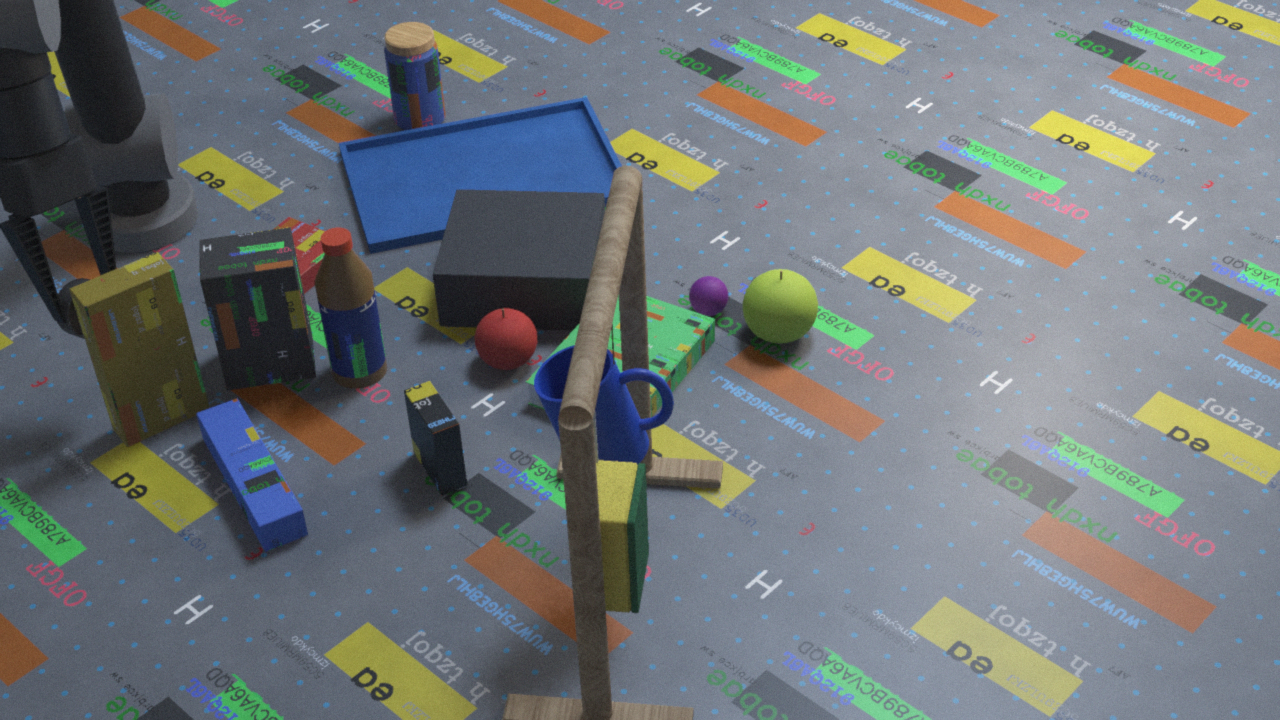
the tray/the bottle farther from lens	The tray.
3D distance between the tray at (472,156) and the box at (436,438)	2 feet.
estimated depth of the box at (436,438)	5 feet.
